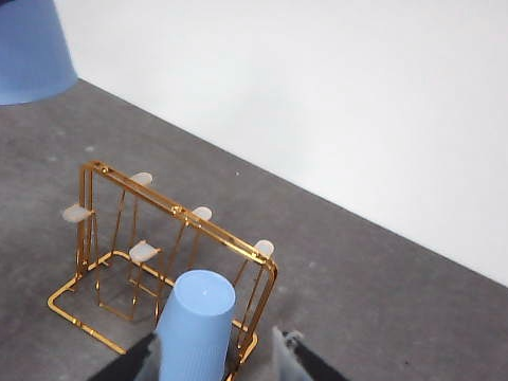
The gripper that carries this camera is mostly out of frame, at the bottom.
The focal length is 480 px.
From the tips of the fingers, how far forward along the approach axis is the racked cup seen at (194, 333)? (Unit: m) About 0.253 m.
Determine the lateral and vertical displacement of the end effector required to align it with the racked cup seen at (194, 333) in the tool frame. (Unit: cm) It's 2.8 cm left and 14.2 cm down.
